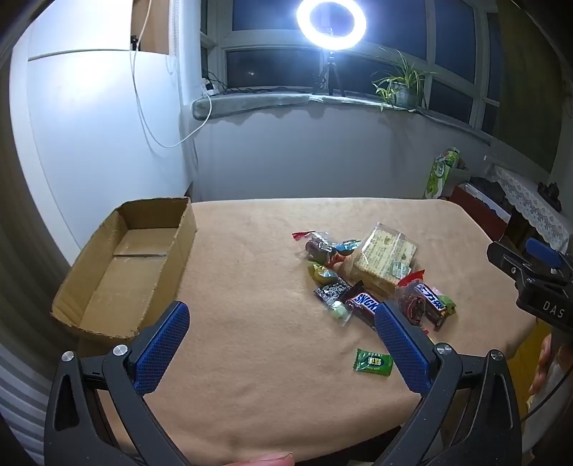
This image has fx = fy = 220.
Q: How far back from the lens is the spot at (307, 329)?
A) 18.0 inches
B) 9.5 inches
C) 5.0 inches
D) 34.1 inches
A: B
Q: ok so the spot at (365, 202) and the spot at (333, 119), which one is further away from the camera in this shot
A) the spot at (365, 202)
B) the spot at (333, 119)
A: B
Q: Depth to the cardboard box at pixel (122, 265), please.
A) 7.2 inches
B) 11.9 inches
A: B
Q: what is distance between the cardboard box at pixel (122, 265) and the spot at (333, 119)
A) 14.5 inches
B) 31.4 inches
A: B
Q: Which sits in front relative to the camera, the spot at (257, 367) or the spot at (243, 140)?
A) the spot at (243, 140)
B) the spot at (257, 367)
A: B
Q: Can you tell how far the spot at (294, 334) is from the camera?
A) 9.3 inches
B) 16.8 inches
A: A
